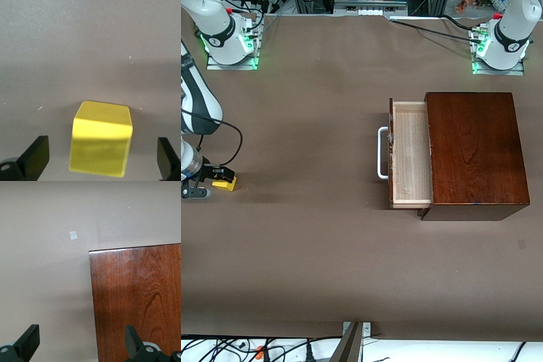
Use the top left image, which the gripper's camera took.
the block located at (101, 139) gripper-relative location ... left by 0.1 inches, up by 0.2 inches and back by 0.3 inches
